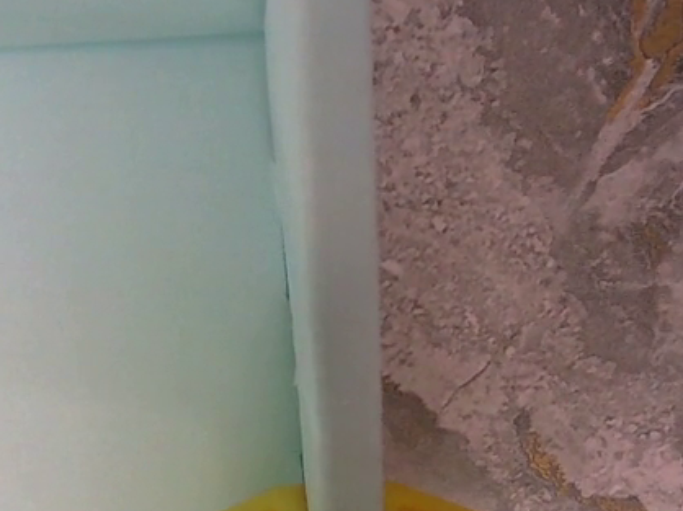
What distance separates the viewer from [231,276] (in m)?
0.101

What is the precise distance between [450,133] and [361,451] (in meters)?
0.049

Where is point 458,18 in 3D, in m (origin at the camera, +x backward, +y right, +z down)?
(-0.090, 0.016, -0.033)

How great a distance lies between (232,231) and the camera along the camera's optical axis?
0.100 metres

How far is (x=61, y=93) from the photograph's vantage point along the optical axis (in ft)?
0.310

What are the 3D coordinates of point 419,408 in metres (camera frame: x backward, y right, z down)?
(-0.100, 0.012, 0.024)

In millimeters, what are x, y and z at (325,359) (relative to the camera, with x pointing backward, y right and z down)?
(-60, -1, 10)

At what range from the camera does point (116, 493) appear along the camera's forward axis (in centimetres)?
10.5

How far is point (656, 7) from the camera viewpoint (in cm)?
9.3

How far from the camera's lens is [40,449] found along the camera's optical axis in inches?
4.04

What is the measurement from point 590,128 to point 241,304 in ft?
0.196

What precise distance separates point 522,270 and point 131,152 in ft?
0.204

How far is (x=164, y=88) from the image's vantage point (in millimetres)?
96

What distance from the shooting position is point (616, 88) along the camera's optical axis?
9.4 centimetres

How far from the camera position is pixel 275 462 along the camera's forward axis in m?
0.106

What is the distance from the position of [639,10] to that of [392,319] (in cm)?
5.7

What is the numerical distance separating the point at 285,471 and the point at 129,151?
0.188ft
